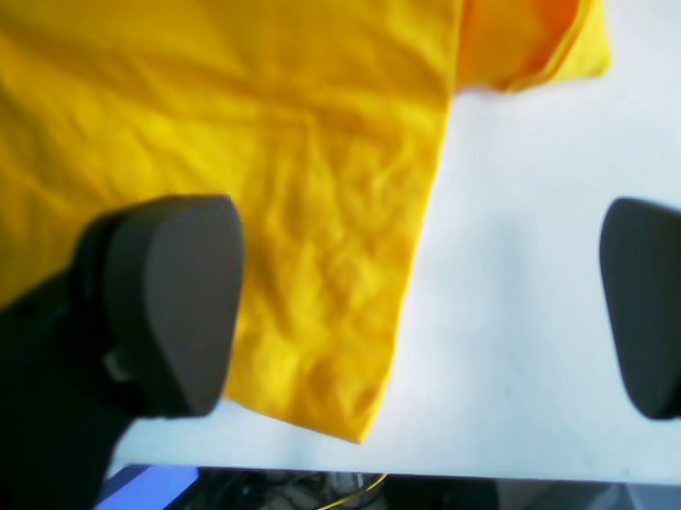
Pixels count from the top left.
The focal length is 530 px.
What depth does the camera see the point at <408, 255> at?
1. 280 millimetres
2. 155 millimetres
3. 86 millimetres
4. 48 millimetres
2. 155 millimetres
distance the point at <281, 287> and the point at <203, 8>
1. 85 millimetres
2. 54 millimetres
3. 132 millimetres
1. 85 millimetres
What's the range from the camera to the point at <67, 59>?
1. 549 millimetres
2. 170 millimetres
3. 95 millimetres
4. 306 millimetres
2. 170 millimetres
What's the z-distance of the point at <461, 429> from the camera?
1. 314 millimetres
2. 160 millimetres
3. 81 millimetres
2. 160 millimetres
